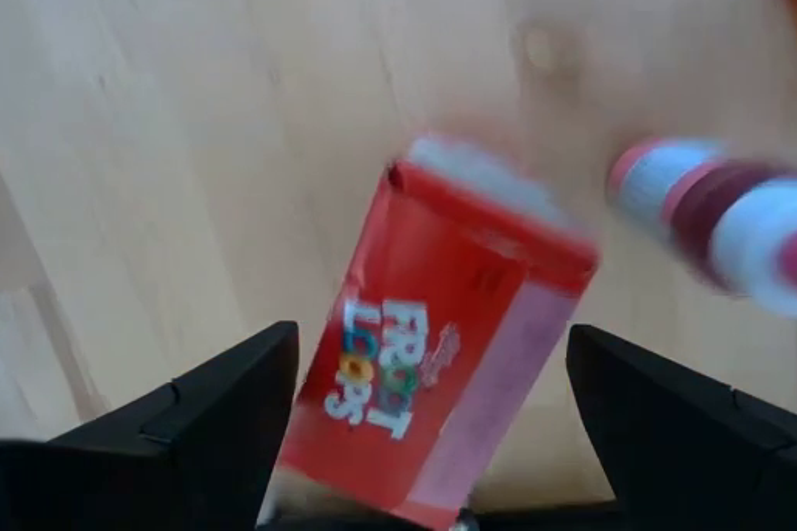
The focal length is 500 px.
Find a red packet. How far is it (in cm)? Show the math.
Pixel: (475, 262)
Edge pixels: (342, 287), (533, 382)
Apparent size = √((533 - 342)² + (382 - 287)²) = 213 px
Physical size ≈ 4.0 cm
Depth = focal length · physical size / apparent size = 500 · 4.0 / 213 = 9.4 cm
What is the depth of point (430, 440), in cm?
10.1
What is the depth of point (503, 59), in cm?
18.9
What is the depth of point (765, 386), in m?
0.215
